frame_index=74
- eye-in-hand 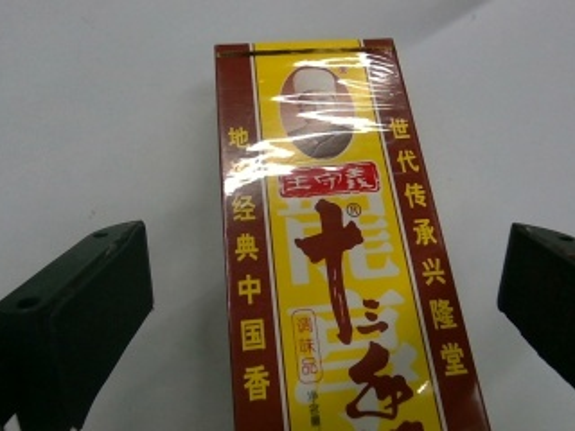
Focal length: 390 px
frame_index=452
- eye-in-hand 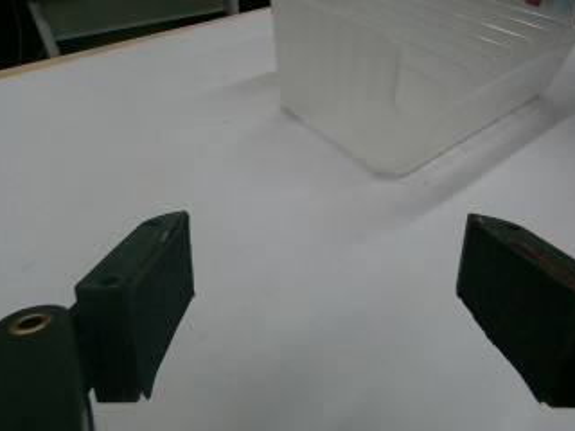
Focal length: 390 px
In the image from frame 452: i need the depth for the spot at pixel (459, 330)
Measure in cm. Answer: 18.4 cm
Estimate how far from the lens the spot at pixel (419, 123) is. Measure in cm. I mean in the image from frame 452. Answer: 22.4 cm
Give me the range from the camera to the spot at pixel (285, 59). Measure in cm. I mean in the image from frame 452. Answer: 27.3 cm
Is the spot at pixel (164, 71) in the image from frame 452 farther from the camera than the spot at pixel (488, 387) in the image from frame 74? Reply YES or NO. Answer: YES
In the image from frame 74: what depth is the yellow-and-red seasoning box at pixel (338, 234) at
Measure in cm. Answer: 10.2 cm
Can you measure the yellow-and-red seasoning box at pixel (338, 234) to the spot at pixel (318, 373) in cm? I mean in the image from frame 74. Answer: 3.4 cm
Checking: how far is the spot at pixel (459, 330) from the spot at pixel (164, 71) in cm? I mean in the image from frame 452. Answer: 32.2 cm
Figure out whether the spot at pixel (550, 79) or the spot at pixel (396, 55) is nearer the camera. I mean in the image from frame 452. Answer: the spot at pixel (396, 55)
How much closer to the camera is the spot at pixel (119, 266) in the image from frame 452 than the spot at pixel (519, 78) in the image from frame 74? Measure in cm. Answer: 8.8 cm
